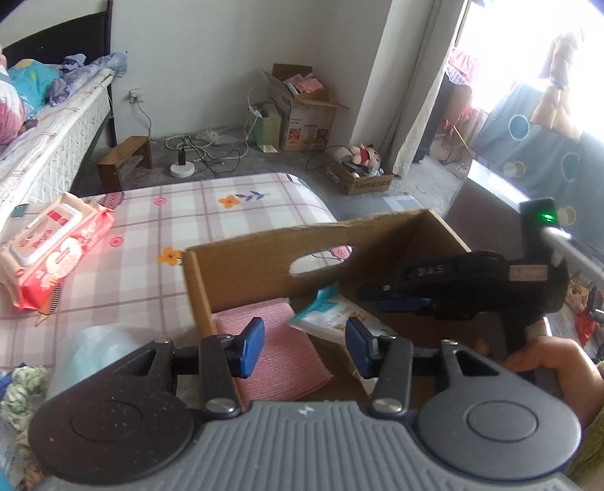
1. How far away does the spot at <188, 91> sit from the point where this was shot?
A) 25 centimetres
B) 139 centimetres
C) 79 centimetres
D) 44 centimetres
B
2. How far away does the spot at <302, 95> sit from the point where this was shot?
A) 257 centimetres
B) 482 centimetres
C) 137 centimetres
C
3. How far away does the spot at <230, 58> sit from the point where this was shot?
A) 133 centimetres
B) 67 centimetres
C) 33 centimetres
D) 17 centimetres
A
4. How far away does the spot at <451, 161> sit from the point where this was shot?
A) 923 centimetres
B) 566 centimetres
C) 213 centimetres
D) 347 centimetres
C
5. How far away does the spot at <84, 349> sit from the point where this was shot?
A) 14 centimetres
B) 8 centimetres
A
